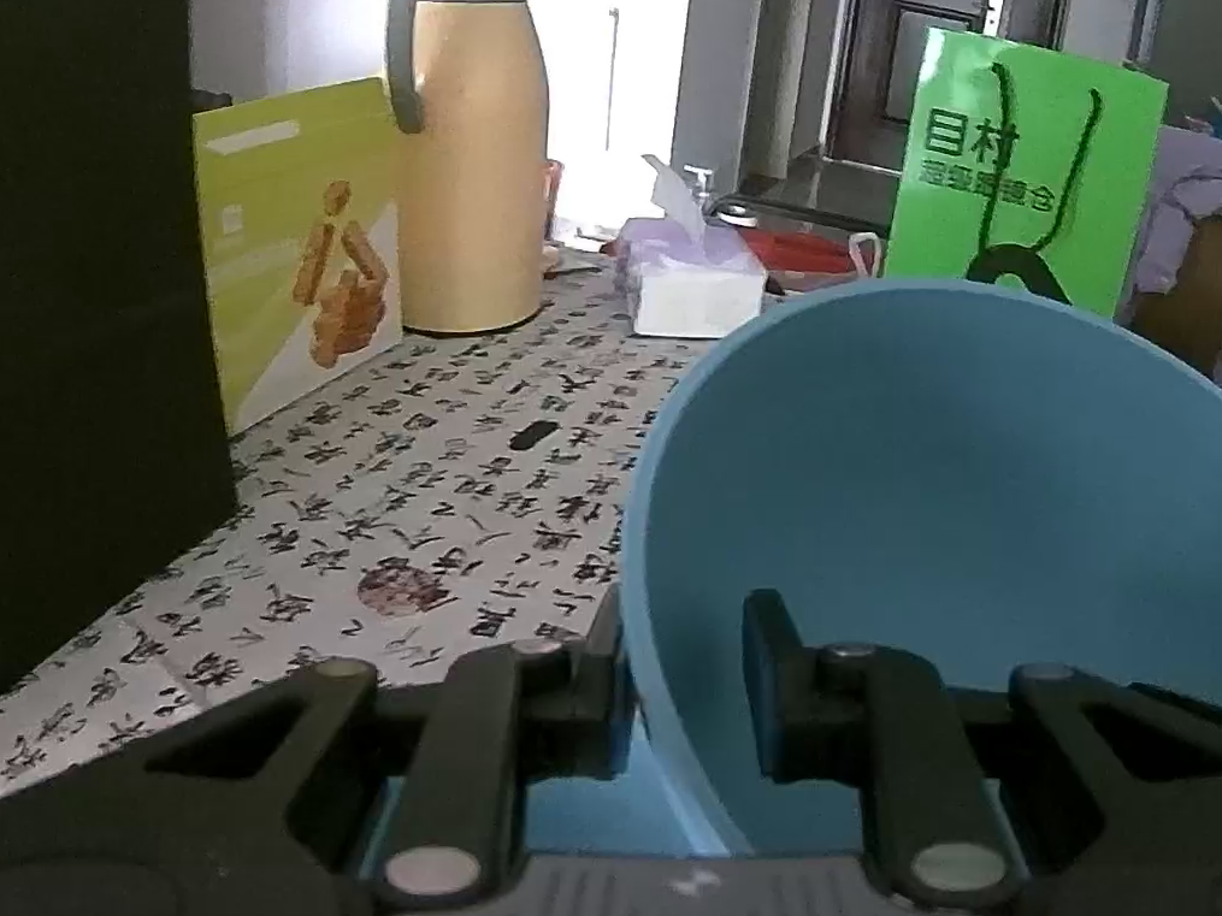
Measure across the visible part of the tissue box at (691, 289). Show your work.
Actual size ≈ 8.5 cm
Opposite edges: (691, 235), (691, 337)
Size in pixels = 337 - 235 = 102 px
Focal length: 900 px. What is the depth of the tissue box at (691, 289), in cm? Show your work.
Distance = focal length * actual size / size in pixels = 900 * 8.5 / 102 = 75.0 cm
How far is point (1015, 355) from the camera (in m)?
0.20
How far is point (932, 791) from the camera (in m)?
0.07
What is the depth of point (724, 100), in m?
3.45
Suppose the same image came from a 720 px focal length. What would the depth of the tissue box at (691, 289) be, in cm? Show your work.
Distance = focal length * actual size / size in pixels = 720 * 8.5 / 102 = 60.0 cm
